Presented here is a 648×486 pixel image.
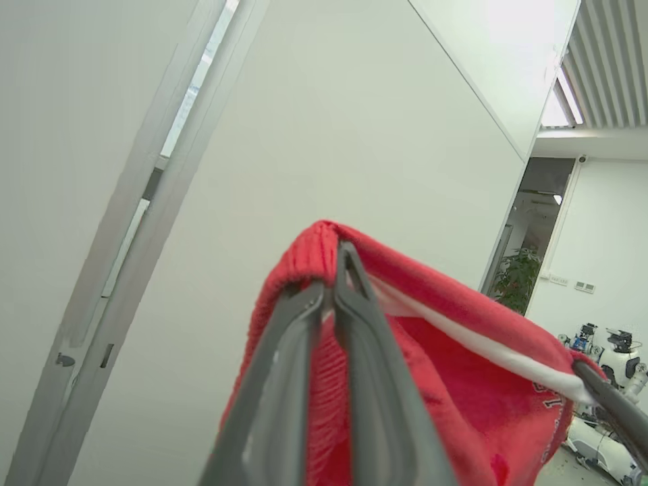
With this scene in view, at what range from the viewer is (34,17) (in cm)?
31.2

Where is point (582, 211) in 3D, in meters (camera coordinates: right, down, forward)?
(2.793, -0.340, 3.560)

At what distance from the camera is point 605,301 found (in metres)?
3.216

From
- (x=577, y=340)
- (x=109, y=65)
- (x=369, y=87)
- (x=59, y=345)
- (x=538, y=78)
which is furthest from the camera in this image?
(x=577, y=340)

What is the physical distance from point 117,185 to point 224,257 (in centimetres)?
17.7

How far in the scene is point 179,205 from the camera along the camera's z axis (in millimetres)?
451

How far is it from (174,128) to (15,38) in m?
0.176

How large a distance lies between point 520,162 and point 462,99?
0.401 meters

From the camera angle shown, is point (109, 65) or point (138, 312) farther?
point (138, 312)

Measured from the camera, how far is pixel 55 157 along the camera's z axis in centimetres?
35.1

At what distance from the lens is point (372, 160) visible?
653 millimetres

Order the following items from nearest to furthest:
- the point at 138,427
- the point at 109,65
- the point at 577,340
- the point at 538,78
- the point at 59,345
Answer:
1. the point at 109,65
2. the point at 59,345
3. the point at 138,427
4. the point at 538,78
5. the point at 577,340

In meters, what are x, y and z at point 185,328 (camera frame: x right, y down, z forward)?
(-0.209, 0.129, 0.497)

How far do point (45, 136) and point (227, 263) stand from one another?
10.82 inches

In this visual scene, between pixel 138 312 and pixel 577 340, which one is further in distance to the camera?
pixel 577 340

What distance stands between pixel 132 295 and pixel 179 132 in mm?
229

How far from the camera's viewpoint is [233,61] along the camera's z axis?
445mm

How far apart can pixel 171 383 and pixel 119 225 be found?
256mm

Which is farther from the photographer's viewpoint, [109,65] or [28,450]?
[28,450]

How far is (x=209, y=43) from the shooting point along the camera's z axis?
42.4 centimetres

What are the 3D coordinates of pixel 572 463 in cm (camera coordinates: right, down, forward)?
(153.7, 136.9, 203.5)

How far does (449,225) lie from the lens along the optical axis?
886mm

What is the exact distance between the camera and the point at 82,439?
1.441ft
